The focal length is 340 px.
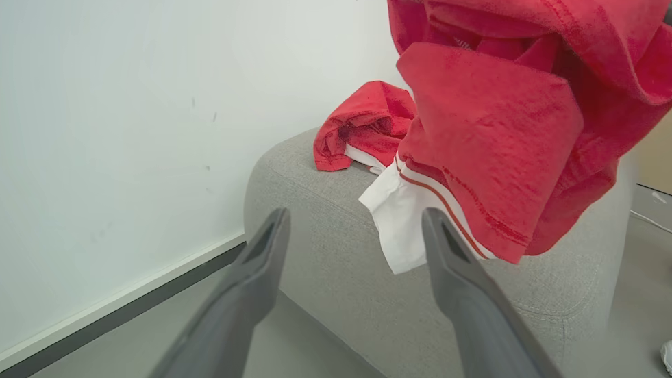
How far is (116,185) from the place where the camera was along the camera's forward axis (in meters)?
0.56

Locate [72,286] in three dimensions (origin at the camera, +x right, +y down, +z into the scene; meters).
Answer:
(-0.449, 0.166, 0.565)

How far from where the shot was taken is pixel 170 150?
60.9cm

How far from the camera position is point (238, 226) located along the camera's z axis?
0.79 meters

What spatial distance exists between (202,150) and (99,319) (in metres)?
0.37

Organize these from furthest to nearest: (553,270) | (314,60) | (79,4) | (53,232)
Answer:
(314,60)
(53,232)
(79,4)
(553,270)

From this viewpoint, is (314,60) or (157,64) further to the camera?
(314,60)

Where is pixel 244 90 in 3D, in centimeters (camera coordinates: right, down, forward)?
(-17.7, -19.4, 67.4)

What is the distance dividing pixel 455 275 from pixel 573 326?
36.3cm

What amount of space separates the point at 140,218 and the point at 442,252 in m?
0.65

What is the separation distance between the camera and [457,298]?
0.08 meters

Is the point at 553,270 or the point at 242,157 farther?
the point at 242,157

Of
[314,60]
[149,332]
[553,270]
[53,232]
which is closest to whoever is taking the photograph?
[553,270]

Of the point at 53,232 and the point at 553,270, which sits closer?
the point at 553,270

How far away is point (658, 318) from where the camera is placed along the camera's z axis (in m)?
0.69

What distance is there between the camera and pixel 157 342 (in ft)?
2.01

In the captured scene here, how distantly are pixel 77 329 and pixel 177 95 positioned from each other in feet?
1.49

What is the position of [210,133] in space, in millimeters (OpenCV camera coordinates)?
(-238, -106, 656)

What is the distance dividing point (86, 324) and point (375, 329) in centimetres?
52.8

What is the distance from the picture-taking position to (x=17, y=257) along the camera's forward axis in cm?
49.3

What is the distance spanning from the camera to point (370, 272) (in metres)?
0.44

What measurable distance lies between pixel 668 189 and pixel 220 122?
153.0cm

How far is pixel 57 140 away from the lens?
0.48 m
